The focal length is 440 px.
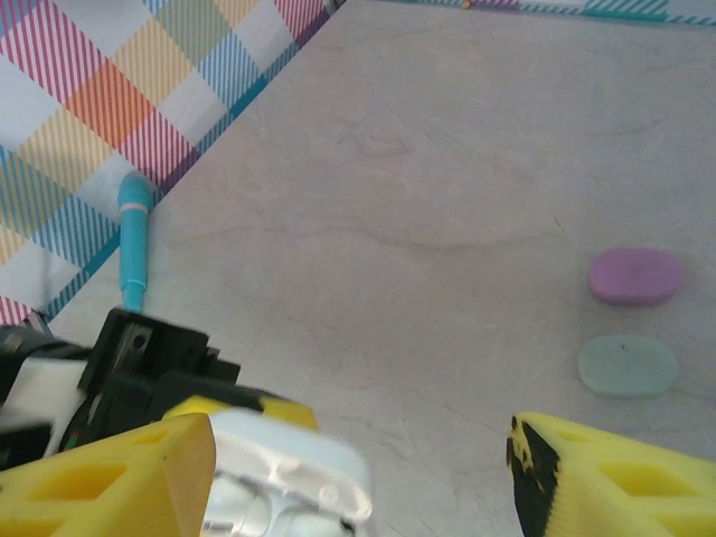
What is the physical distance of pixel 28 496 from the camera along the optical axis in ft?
0.202

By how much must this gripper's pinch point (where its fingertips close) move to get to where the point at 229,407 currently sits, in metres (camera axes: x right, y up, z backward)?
(-0.044, -0.012, -0.057)

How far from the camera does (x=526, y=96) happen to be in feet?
1.586

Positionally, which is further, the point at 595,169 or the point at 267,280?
the point at 267,280

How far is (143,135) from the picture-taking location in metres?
0.664

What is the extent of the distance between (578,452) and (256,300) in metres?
0.447

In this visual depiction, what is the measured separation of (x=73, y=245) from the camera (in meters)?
0.660

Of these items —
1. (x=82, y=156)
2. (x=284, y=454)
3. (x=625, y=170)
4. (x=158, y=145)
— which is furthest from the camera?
(x=158, y=145)

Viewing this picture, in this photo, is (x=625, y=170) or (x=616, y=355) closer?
(x=616, y=355)

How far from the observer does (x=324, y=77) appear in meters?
0.654

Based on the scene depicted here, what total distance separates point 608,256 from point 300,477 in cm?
31.2

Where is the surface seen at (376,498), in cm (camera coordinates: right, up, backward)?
(1.9, -18.0, -34.5)

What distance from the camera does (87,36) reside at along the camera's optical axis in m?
0.563

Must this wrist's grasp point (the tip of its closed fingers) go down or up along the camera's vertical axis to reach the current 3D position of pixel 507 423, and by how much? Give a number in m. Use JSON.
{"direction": "down", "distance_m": 0.082}

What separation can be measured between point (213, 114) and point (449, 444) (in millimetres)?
630

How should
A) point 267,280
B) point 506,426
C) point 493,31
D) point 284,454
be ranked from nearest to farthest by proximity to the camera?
point 284,454, point 506,426, point 267,280, point 493,31

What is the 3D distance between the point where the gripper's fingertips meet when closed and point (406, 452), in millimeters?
287

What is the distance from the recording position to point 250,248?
539 mm

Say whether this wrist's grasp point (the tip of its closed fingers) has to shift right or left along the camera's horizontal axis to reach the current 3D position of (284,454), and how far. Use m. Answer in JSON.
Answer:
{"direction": "left", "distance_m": 0.020}

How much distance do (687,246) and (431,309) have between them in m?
0.209

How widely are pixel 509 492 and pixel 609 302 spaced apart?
0.539ft

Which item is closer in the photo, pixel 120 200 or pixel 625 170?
pixel 625 170

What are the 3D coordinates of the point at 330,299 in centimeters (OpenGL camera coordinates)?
(-2.3, -3.0, -45.5)

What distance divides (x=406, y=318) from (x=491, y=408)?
0.360ft

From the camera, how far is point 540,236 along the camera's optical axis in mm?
397

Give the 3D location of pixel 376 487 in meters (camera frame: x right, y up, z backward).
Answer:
(0.019, -0.174, -0.350)

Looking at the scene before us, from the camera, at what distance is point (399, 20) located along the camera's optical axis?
25.58 inches
